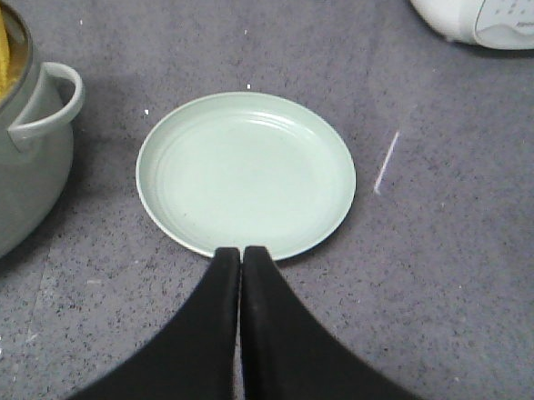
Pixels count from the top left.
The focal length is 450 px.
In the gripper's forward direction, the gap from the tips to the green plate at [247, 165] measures 31.0 centimetres.
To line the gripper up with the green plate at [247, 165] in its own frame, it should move 0.8 centimetres to the right and 8.5 centimetres down.
